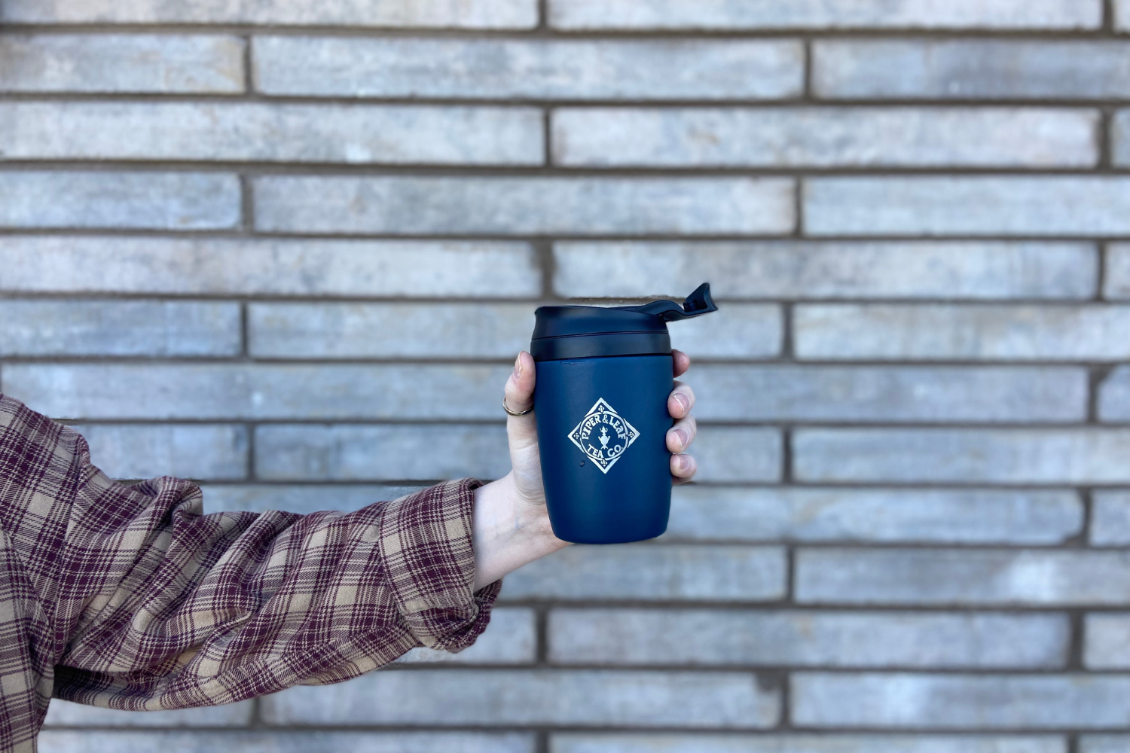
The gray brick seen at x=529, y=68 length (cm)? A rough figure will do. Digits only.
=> 52
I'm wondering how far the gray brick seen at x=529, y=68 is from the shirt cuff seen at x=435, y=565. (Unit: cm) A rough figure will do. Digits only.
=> 48
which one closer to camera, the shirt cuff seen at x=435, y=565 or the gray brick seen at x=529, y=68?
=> shirt cuff
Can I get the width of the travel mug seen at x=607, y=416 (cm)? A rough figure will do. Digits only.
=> 8
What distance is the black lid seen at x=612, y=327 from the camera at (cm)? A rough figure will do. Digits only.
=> 51
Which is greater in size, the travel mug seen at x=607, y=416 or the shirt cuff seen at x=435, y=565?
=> travel mug
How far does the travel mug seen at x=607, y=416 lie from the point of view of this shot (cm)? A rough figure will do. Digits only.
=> 51
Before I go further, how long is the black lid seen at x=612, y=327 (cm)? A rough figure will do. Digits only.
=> 11
